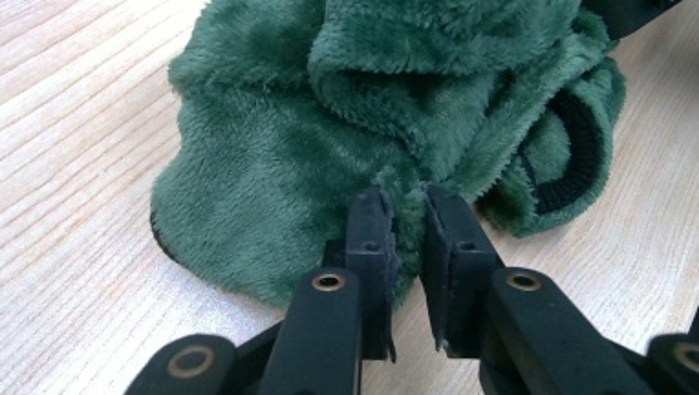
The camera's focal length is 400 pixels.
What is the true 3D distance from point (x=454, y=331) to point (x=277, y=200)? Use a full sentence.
The estimated distance from point (x=277, y=200) to point (x=454, y=331) is 0.05 metres.
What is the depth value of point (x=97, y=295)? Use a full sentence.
In this image, the depth of point (x=97, y=295) is roughly 0.12 metres.
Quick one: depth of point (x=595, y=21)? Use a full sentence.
The z-distance from the camera to point (x=595, y=21) is 0.13 metres.
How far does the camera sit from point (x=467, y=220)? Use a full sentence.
Point (x=467, y=220) is at a depth of 0.08 metres.
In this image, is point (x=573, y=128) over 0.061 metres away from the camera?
yes
